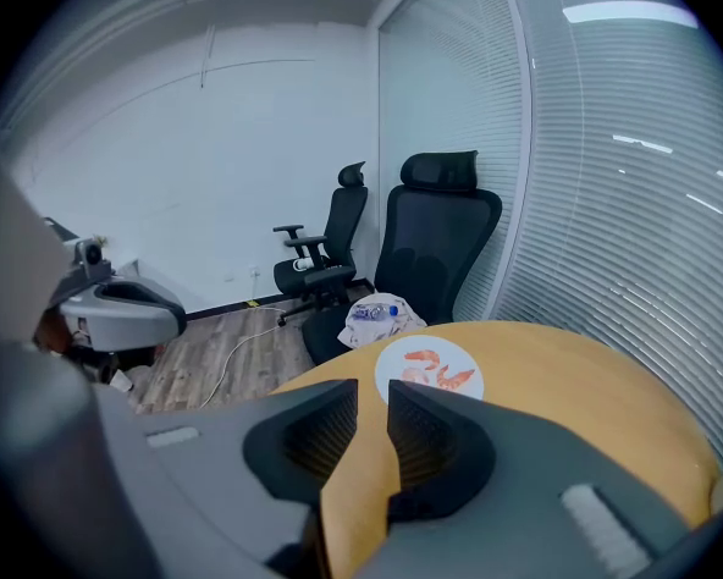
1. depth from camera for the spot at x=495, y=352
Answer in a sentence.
I'd say 10 inches.
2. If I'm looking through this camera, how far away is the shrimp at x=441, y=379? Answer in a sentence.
Its depth is about 9 inches.
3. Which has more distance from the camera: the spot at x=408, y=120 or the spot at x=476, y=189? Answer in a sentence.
It would be the spot at x=408, y=120.
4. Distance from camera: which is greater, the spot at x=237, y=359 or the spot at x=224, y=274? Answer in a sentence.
I think the spot at x=224, y=274.
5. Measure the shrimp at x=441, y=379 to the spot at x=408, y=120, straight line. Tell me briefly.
About 48 inches.
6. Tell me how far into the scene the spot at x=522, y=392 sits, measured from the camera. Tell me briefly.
About 8 inches.
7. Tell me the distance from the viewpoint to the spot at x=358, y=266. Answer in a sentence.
I'd estimate 71 inches.
